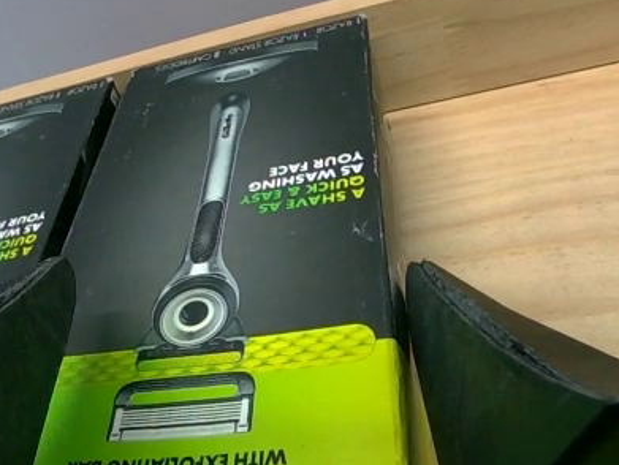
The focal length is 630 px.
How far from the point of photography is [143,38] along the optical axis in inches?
13.72

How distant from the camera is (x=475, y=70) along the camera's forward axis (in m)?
0.255

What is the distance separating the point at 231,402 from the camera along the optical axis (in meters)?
0.133

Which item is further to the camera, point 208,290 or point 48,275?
point 208,290

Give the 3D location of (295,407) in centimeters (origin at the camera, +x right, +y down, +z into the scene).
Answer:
(-0.3, 3.5, 12.9)

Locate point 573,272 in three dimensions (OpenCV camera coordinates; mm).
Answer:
(80, 12, 196)

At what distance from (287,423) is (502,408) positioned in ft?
0.153

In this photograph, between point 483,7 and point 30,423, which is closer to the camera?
point 30,423

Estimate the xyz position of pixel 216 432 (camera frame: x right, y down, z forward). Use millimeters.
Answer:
(-19, 41, 129)

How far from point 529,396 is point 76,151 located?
0.177 meters

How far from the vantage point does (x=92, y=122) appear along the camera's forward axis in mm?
226

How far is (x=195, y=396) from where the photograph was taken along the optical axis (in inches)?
5.36

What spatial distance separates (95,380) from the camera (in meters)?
0.146

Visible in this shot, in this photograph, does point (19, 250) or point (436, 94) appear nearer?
point (19, 250)

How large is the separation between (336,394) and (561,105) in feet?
0.559

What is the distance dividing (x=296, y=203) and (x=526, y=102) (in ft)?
0.431

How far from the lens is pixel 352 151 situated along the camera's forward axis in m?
0.176

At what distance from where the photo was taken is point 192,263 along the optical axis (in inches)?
6.41

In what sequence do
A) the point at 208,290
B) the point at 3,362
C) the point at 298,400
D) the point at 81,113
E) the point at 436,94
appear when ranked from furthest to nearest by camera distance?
the point at 436,94, the point at 81,113, the point at 208,290, the point at 298,400, the point at 3,362

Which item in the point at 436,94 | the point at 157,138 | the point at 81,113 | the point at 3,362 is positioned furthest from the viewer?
the point at 436,94

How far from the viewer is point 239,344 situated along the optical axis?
5.59 inches

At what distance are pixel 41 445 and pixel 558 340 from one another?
11.0cm

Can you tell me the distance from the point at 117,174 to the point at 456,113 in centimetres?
14.0
